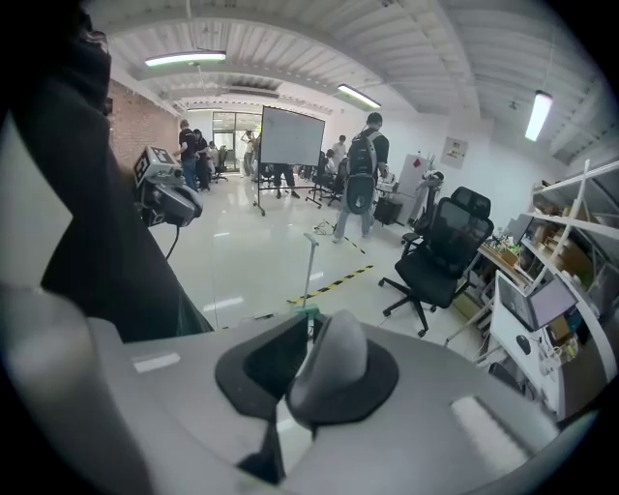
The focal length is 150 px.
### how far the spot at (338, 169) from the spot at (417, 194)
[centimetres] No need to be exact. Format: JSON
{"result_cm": 173}

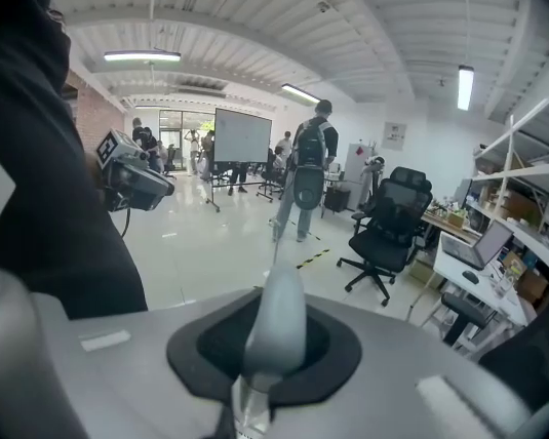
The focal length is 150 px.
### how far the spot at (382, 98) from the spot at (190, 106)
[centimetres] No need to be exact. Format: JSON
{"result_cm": 650}

